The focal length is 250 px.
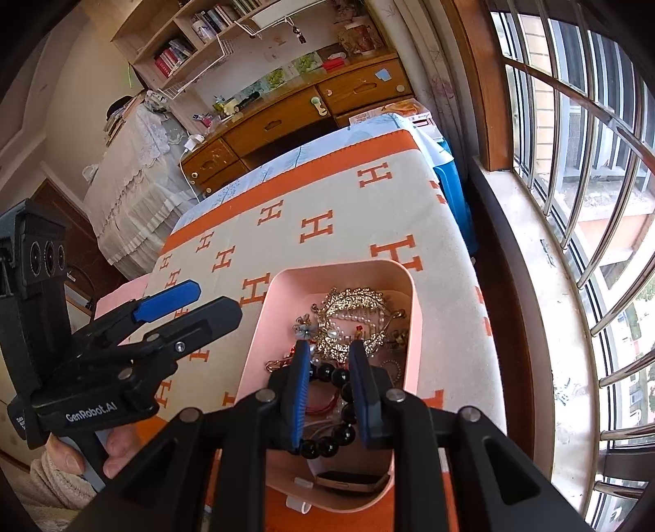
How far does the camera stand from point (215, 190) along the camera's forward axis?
1201 mm

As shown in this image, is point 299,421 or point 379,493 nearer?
point 299,421

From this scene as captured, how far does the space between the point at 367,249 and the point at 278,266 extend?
0.378 ft

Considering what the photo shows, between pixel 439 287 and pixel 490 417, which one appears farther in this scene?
pixel 439 287

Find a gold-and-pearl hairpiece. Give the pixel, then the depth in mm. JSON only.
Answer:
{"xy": [356, 317], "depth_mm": 210}

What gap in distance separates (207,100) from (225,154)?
65.4cm

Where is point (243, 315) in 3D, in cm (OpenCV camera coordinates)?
(-10.2, 4.1, 28.9)

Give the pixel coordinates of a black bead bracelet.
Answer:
[340, 413]

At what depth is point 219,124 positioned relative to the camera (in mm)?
1130

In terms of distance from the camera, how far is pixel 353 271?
203 millimetres

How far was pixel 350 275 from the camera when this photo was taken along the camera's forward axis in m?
0.209

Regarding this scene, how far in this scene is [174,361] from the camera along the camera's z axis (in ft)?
0.306

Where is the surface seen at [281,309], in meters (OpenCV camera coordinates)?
(-0.044, 0.025, 0.228)

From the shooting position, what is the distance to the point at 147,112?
2.908 ft

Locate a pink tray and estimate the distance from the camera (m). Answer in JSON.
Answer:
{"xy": [412, 327], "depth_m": 0.146}

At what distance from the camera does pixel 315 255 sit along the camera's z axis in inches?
11.19

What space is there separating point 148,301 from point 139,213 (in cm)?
160.1

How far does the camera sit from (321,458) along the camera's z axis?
0.156 metres

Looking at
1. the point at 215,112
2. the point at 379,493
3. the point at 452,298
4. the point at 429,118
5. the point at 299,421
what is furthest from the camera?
the point at 215,112

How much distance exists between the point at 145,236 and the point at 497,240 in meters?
1.969
